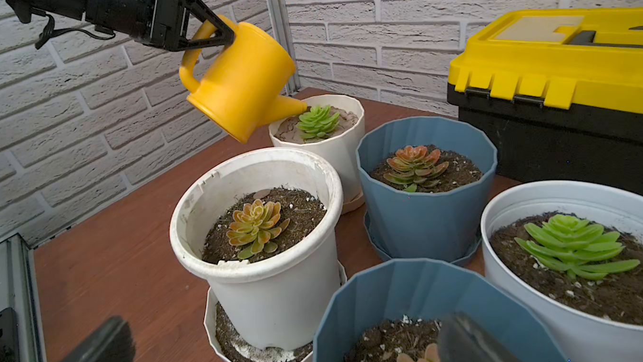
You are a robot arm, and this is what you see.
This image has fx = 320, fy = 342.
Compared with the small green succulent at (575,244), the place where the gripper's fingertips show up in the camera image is lower.
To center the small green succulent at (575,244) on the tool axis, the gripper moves 8.2 in right and 2.8 in down.
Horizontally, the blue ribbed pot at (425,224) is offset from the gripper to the right.
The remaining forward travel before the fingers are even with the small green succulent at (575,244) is 4.7 in.
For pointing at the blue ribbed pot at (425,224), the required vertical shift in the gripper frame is down.
